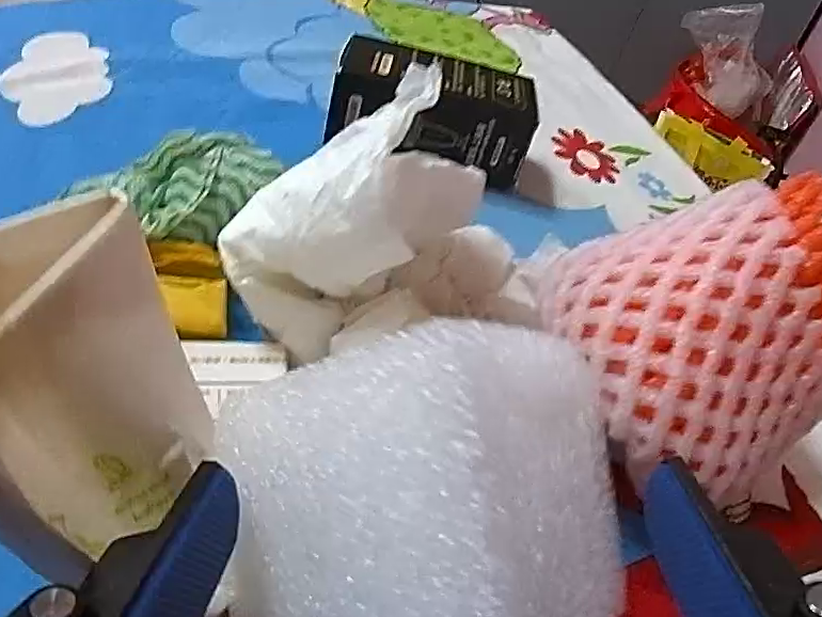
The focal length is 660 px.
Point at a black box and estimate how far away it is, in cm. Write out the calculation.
Pixel: (479, 123)
Edges: (334, 83), (532, 138)
Span in pixels = sqrt((532 - 334)^2 + (138 - 83)^2) = 205 px
Physical span ≈ 8.3 cm
Distance = focal length * physical span / span in pixels = 660 * 8.3 / 205 = 26.7 cm
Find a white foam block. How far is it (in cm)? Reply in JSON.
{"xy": [426, 499], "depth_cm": 10.9}
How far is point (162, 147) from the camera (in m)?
0.190
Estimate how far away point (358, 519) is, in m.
0.111
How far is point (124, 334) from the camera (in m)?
0.101
